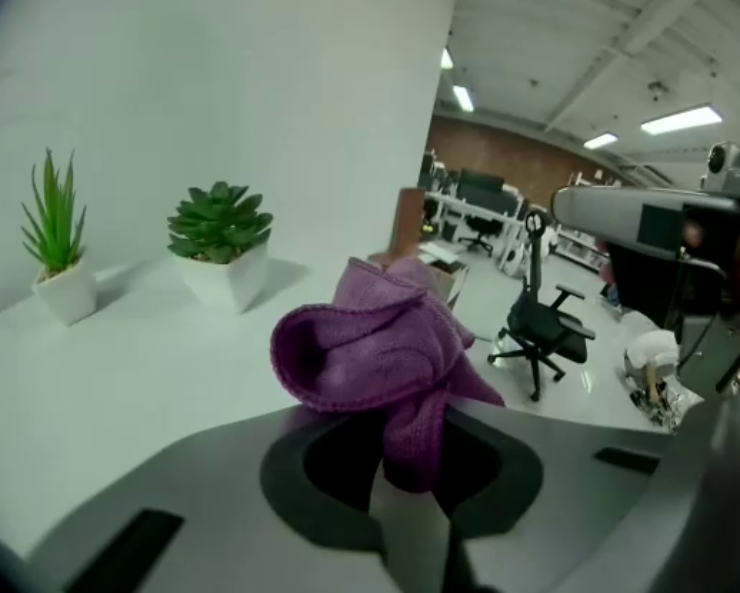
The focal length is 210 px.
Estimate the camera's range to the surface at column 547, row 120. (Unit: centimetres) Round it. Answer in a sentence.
The camera sees the surface at column 547, row 120 at a depth of 247 centimetres.

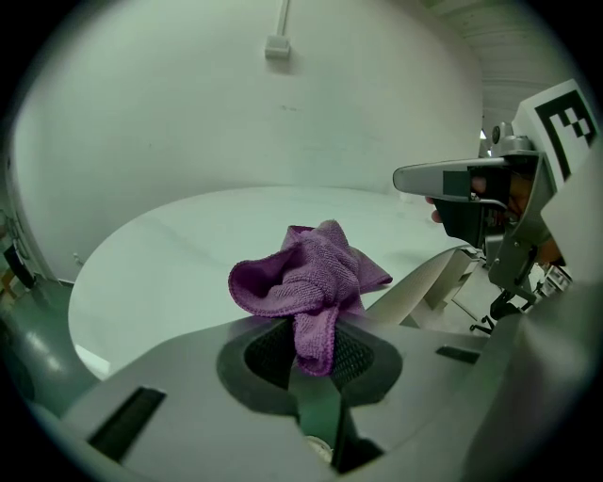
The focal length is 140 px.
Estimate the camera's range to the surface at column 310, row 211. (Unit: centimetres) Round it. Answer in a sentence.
The camera sees the surface at column 310, row 211 at a depth of 34 centimetres.

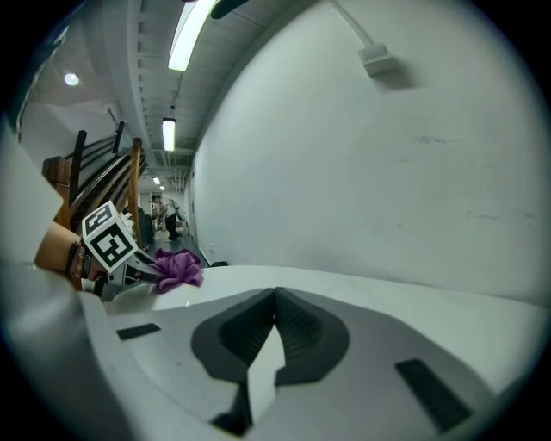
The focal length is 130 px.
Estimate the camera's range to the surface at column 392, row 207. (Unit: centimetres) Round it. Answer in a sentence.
The camera sees the surface at column 392, row 207 at a depth of 24 centimetres.

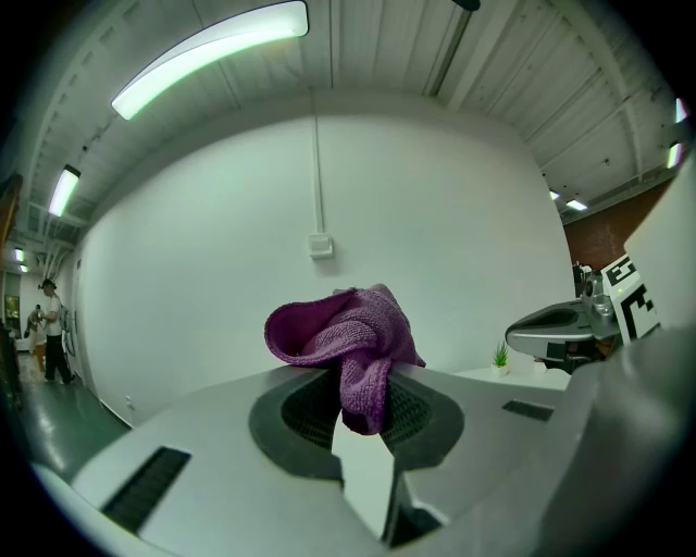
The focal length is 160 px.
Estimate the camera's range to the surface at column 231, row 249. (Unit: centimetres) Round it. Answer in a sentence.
The camera sees the surface at column 231, row 249 at a depth of 63 centimetres.

